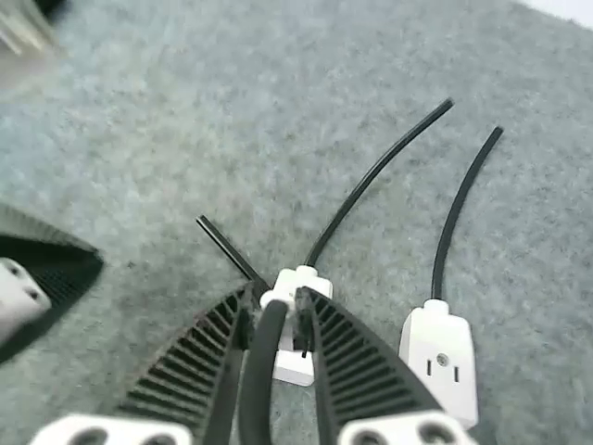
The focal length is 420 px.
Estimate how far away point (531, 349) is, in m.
0.21
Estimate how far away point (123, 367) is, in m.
0.20
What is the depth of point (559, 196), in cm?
25.3
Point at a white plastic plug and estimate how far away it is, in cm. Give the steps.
Location: (293, 370)
Edges: (278, 379), (303, 265)
Size in pixels = √((303 − 278)² + (379 − 265)²) = 117 px
Physical size ≈ 5.4 cm
Distance = focal length × physical size ÷ size in pixels = 420 × 5.4 ÷ 117 = 19.4 cm
